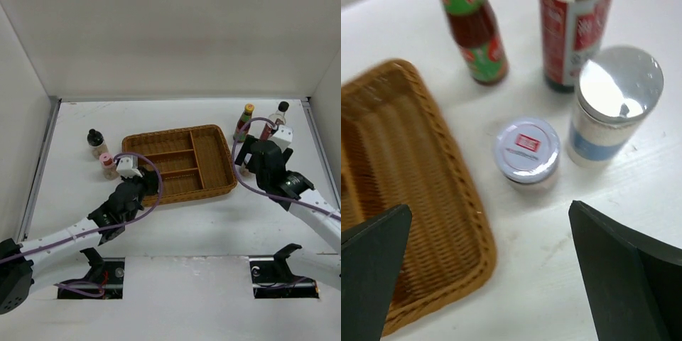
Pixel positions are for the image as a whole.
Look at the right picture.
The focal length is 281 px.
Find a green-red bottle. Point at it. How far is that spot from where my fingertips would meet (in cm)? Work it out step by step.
Where the fingertips would meet: at (489, 209), depth ≈ 14.9 cm
Green-red bottle: at (477, 43), depth ≈ 29.7 cm
Forward = object depth - fingertip depth = 29.7 - 14.9 = 14.8 cm
Right of the fingertips ≈ -1.7 cm
Down from the fingertips ≈ -15.7 cm
Distance = sqrt(forward^2 + right^2 + down^2) = sqrt(14.8^2 + (-1.7)^2 + (-15.7)^2) = 21.6 cm
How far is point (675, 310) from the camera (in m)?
0.060
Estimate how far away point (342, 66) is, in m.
0.437
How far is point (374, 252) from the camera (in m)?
0.106
